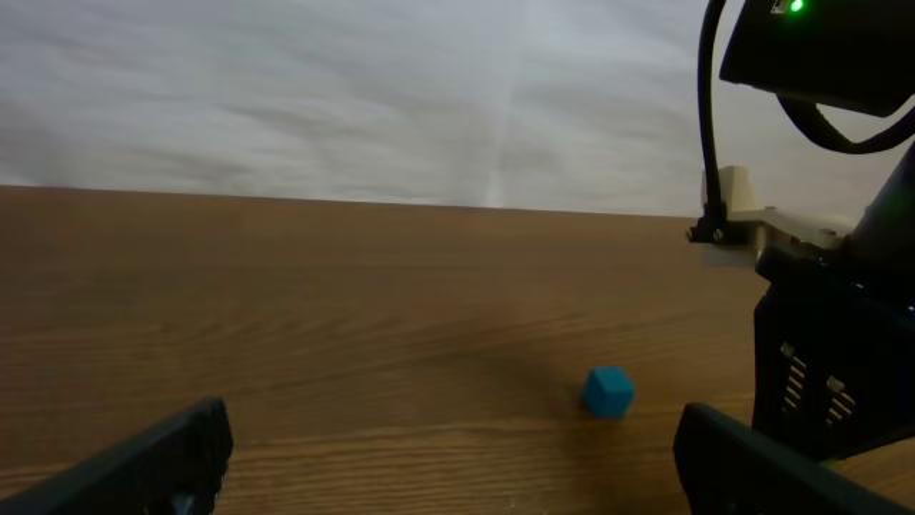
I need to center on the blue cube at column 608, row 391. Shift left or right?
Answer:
Right, judging by the image.
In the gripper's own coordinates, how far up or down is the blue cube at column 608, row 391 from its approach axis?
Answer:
The gripper should go 16.9 cm down.
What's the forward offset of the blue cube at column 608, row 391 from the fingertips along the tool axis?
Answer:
20.1 cm along the approach axis.
